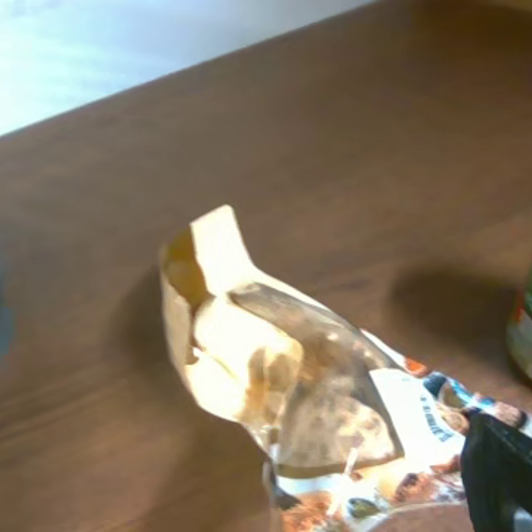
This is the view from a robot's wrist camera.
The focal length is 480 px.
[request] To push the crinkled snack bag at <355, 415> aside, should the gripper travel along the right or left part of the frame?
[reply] Right.
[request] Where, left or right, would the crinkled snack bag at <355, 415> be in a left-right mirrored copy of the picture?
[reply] Left.
